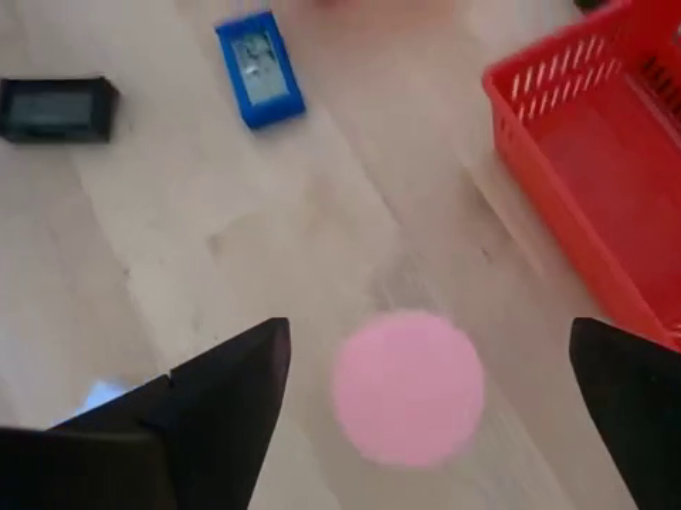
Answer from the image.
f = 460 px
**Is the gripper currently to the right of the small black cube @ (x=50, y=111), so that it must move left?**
yes

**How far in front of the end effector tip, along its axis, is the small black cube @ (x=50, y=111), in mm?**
The small black cube @ (x=50, y=111): 161 millimeters.

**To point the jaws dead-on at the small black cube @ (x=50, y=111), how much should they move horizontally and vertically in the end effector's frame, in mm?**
You'd move 191 millimeters to the left and 43 millimeters up.

